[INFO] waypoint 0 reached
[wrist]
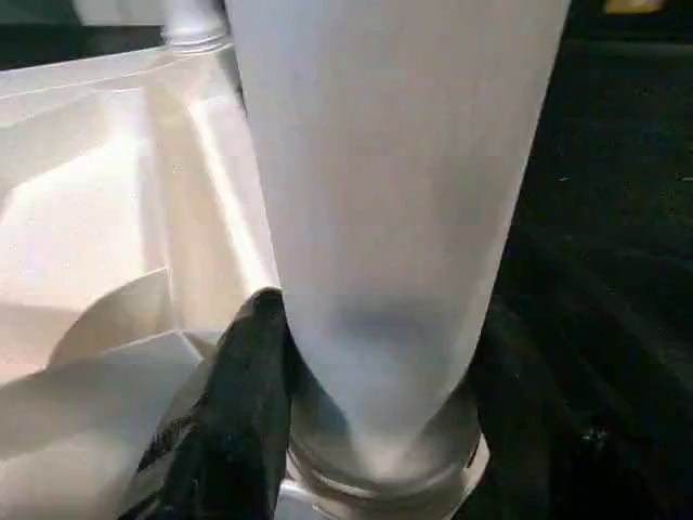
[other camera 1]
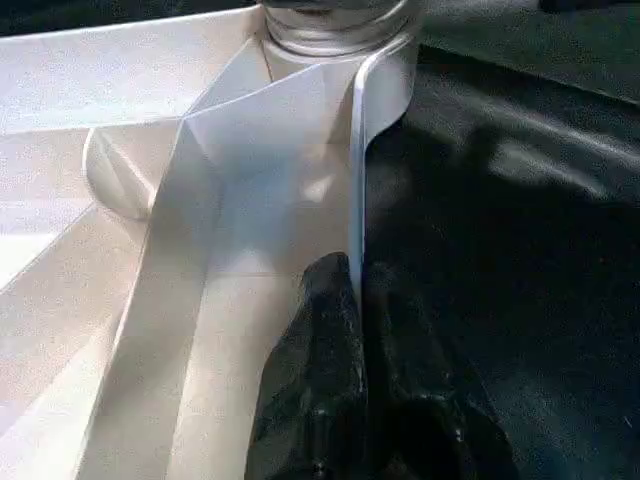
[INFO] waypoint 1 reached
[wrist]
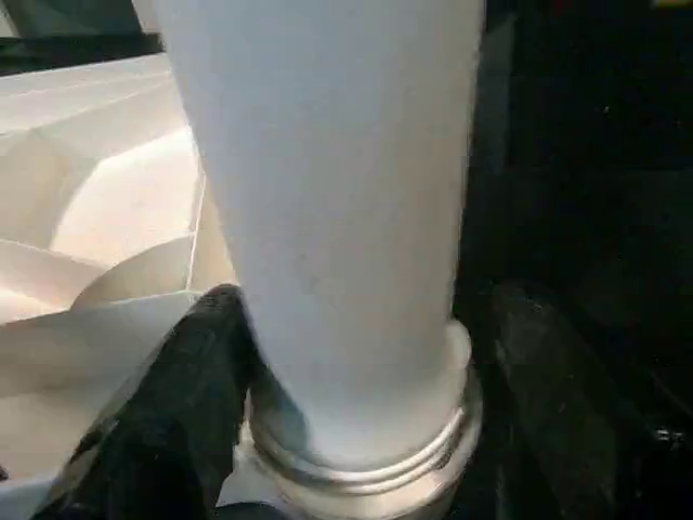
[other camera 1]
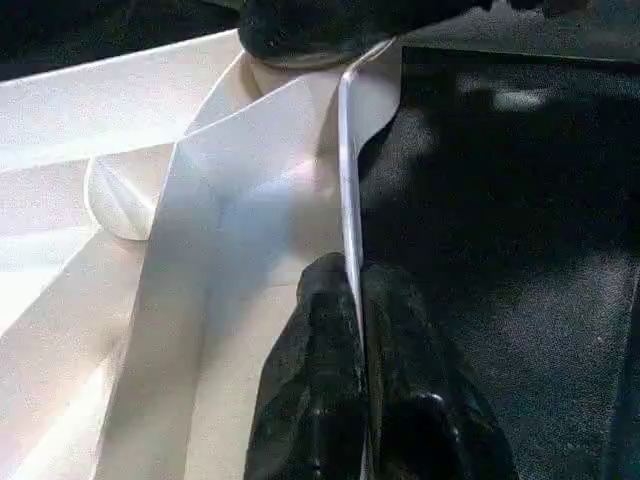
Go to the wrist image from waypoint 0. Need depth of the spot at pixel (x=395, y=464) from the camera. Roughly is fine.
About 3 inches.

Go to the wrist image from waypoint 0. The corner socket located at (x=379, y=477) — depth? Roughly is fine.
Roughly 3 inches from the viewpoint.

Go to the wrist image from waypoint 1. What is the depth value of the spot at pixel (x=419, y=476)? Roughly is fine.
Somewhere near 3 inches.

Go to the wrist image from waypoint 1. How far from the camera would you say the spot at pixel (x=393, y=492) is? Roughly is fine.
Maybe 3 inches.

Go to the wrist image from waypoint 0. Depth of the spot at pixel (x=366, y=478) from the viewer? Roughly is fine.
I'd estimate 3 inches.

